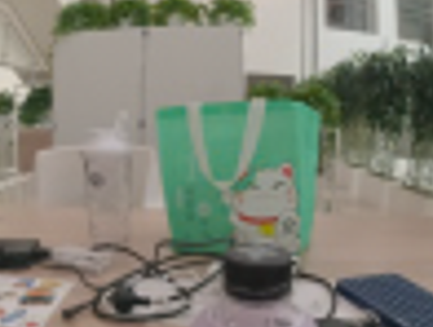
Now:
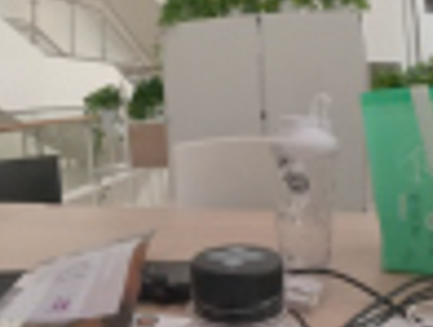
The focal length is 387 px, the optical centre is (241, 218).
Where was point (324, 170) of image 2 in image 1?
[116, 169]
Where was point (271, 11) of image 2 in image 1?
[159, 24]
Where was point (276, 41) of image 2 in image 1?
[159, 54]
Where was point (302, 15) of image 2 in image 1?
[187, 29]
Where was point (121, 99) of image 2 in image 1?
[14, 104]
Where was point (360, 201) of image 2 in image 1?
hidden
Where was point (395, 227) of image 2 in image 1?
[176, 215]
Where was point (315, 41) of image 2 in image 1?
[197, 55]
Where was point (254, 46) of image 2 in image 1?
[138, 57]
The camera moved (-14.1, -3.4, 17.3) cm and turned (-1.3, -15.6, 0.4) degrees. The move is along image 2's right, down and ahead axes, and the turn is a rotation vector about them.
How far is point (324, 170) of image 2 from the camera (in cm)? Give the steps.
In image 1: (116, 169)
Lens distortion: too large to triangulate
Depth by eye ≈ 48.8 cm
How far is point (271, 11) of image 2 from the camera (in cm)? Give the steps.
In image 1: (159, 24)
Lens distortion: too large to triangulate
Depth by eye ≈ 274.3 cm
